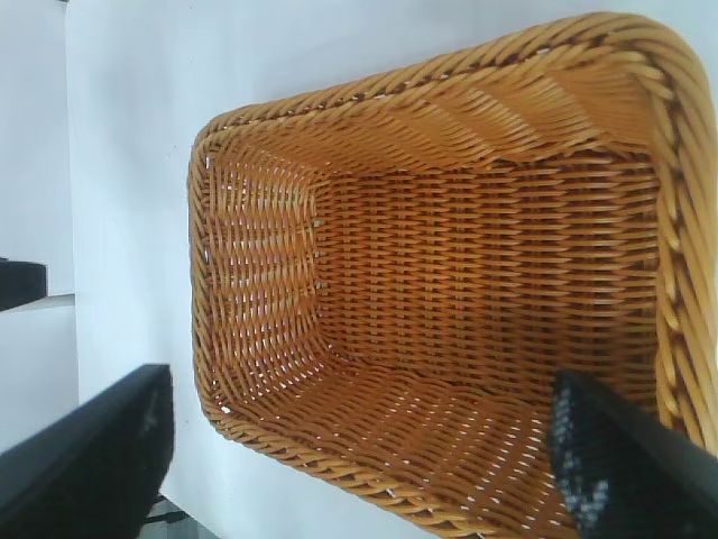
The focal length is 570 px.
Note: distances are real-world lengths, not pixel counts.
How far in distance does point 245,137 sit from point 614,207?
20.1 centimetres

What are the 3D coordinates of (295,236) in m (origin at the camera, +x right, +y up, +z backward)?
(-0.045, 0.022, -0.396)

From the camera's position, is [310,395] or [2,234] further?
[2,234]

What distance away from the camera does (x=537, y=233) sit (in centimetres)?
28.1

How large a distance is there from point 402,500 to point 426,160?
17.0cm

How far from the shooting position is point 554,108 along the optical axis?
0.226 m

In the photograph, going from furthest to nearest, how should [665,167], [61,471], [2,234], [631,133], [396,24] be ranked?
[2,234] > [396,24] > [631,133] > [665,167] > [61,471]

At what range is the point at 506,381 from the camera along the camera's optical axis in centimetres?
29.8

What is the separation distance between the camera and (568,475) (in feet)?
0.365

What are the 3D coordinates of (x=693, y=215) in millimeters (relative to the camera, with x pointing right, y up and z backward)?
(92, 15, -159)

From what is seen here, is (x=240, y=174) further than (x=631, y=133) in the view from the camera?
Yes

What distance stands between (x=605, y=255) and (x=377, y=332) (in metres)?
0.151

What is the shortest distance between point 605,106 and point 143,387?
18.8 cm

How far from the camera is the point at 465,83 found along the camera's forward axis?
0.708 feet

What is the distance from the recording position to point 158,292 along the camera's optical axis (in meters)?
0.596

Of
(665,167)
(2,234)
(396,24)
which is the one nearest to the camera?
(665,167)

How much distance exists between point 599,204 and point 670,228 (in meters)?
0.099

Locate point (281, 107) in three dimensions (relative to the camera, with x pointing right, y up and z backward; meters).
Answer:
(-0.042, 0.084, -0.298)

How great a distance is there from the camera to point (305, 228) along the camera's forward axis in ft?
1.312

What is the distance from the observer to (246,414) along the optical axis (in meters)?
0.342

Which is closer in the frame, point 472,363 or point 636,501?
point 636,501

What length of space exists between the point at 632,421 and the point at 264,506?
0.448m

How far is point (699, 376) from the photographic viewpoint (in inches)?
6.26
